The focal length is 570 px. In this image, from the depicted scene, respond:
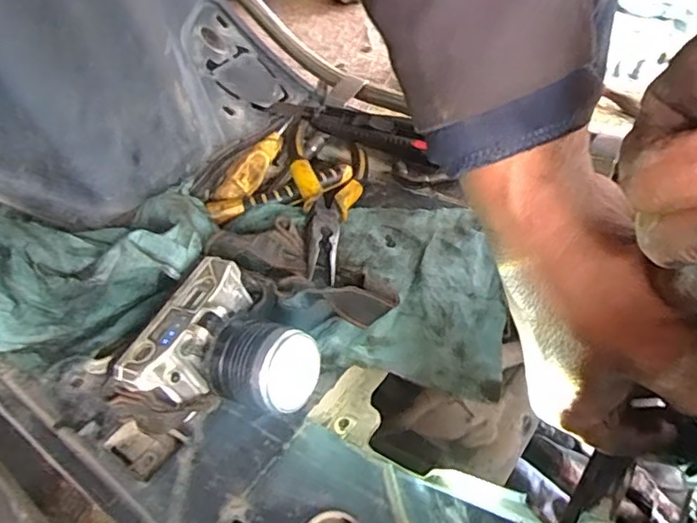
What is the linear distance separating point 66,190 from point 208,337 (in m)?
0.211

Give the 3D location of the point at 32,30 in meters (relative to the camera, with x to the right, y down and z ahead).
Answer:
(-0.203, -0.149, 0.375)

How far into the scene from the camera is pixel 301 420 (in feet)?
0.995

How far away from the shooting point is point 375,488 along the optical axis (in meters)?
0.262

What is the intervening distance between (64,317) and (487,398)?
0.266 meters

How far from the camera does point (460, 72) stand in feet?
0.653

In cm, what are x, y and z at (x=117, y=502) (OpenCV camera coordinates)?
(-11.4, 12.0, 28.7)

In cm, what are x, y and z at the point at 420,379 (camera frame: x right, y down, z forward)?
(4.2, 6.9, 33.1)

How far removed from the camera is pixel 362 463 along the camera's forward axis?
27.5cm

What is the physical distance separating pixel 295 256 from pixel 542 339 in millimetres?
200

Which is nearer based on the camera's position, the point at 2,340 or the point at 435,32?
the point at 435,32

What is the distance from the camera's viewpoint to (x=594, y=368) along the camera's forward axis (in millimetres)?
200

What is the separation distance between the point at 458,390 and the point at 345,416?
7.4 centimetres

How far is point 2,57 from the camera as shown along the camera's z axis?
37.4 cm

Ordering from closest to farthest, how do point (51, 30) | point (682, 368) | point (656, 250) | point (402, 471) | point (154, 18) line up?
point (656, 250)
point (682, 368)
point (402, 471)
point (51, 30)
point (154, 18)

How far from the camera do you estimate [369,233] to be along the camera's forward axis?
410 mm

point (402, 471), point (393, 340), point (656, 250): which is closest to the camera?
point (656, 250)

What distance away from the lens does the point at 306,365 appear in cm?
29.6

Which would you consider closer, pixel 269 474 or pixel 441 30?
pixel 441 30

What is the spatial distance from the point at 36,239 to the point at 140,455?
14.3 cm

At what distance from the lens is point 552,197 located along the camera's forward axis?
200 mm

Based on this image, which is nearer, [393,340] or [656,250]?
[656,250]

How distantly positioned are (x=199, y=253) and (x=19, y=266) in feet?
0.376
